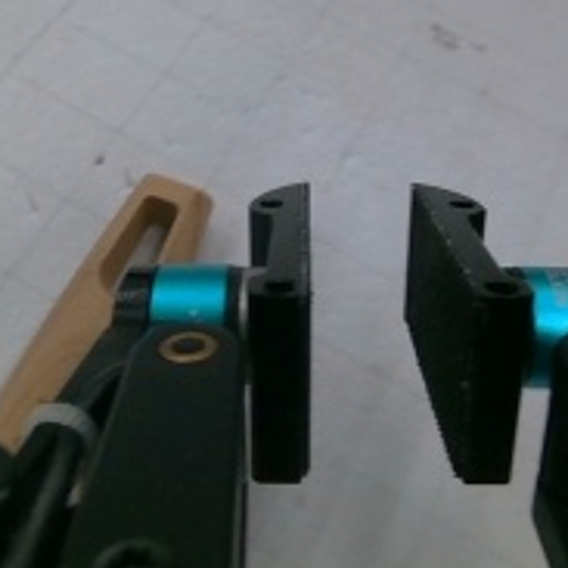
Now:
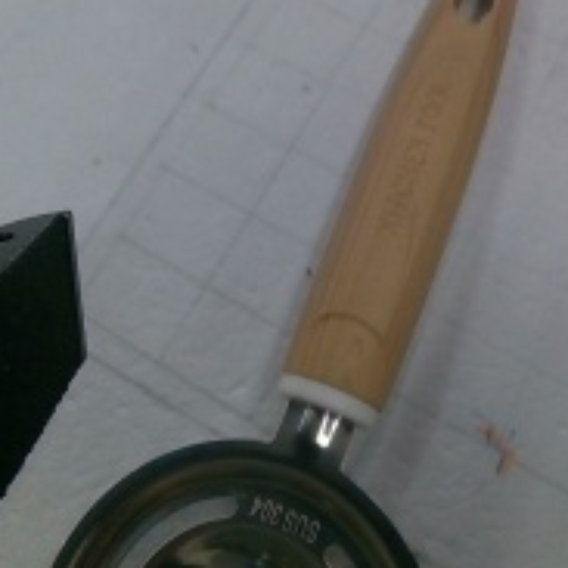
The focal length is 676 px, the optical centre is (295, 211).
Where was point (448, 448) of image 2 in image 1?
out of view
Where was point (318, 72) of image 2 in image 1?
out of view
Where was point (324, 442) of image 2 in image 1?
out of view
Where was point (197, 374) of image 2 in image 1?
out of view
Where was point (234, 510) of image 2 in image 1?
out of view
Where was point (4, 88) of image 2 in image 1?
out of view
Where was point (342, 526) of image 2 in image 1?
out of view
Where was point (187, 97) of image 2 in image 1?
out of view
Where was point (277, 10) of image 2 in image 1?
out of view
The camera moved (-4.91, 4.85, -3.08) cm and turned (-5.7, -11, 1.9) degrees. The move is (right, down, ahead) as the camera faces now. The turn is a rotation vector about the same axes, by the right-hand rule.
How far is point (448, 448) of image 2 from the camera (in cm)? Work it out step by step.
Match in image 1: out of view, so can't triangulate
Estimated depth ≈ 14.1 cm
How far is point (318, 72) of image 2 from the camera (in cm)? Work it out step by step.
Match in image 1: out of view, so can't triangulate
Estimated depth ≈ 17.2 cm
